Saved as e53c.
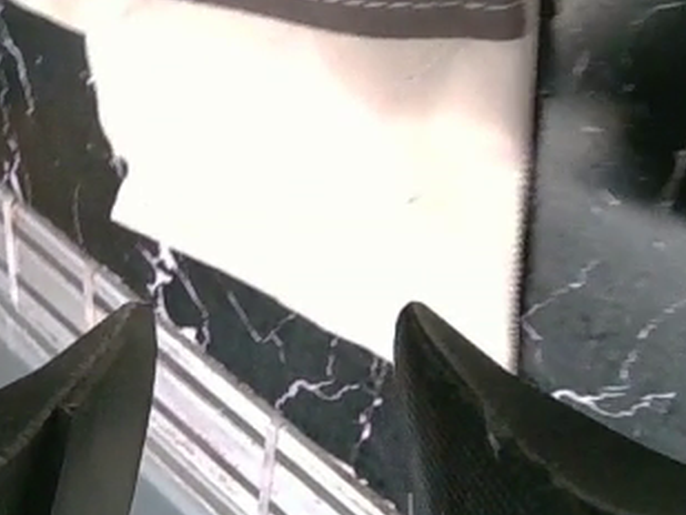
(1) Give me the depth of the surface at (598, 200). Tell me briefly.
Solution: About 16.4 centimeters from the camera.
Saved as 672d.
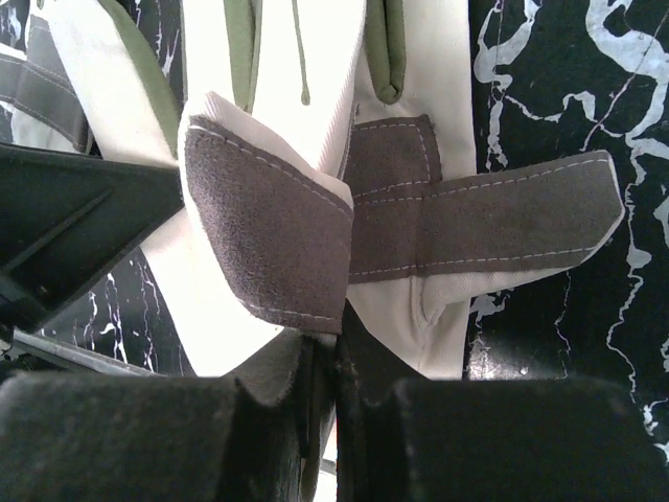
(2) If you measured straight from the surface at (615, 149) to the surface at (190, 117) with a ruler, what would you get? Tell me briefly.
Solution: Straight line: 14.5 centimeters.
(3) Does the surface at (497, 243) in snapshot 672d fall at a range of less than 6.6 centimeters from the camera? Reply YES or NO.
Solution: NO
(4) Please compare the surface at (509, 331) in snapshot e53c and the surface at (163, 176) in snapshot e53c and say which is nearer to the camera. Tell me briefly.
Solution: It's the surface at (509, 331) in snapshot e53c.
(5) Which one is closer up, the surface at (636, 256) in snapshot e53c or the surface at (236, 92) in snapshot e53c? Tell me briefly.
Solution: The nearer one is the surface at (636, 256) in snapshot e53c.
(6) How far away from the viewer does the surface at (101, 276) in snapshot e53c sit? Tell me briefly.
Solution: Somewhere near 30.6 centimeters.
